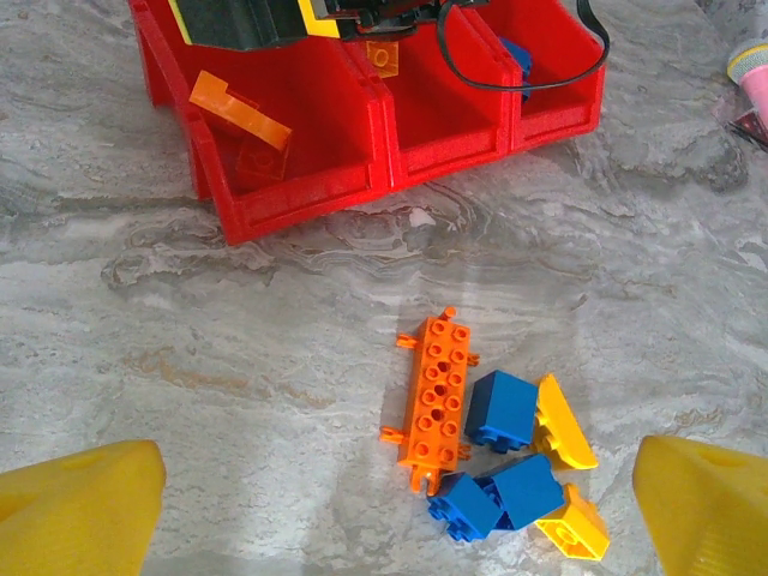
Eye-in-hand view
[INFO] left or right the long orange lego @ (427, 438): right
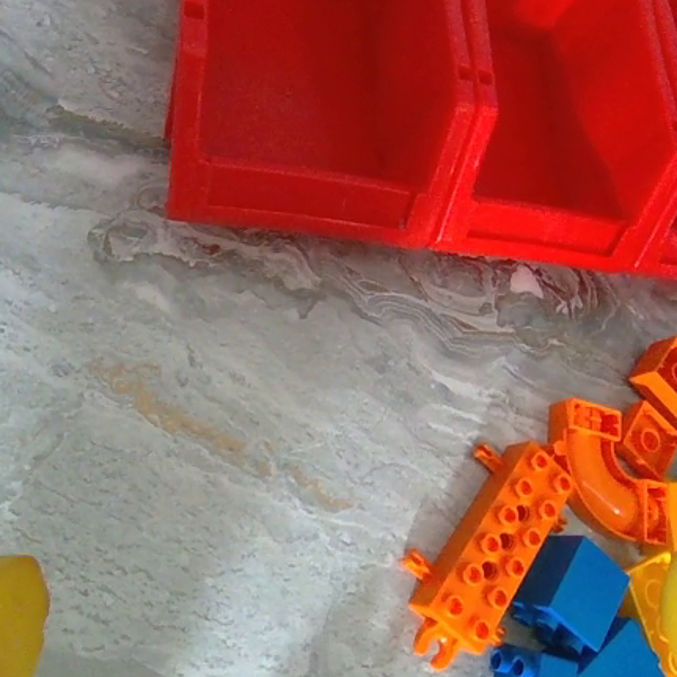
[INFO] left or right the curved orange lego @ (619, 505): right
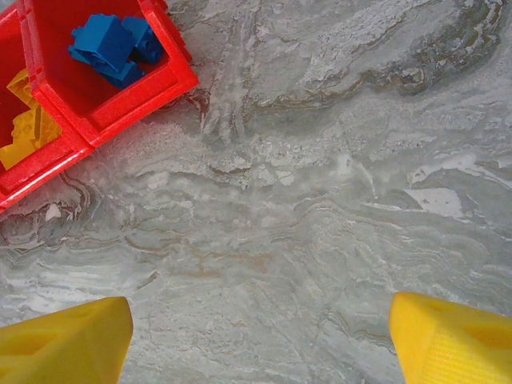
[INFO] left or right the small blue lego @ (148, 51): left
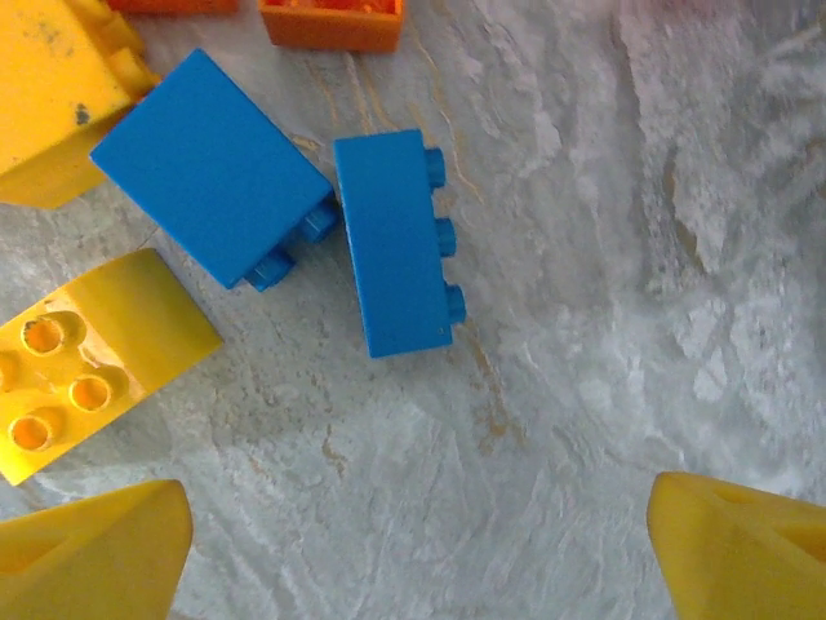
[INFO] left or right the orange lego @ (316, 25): left
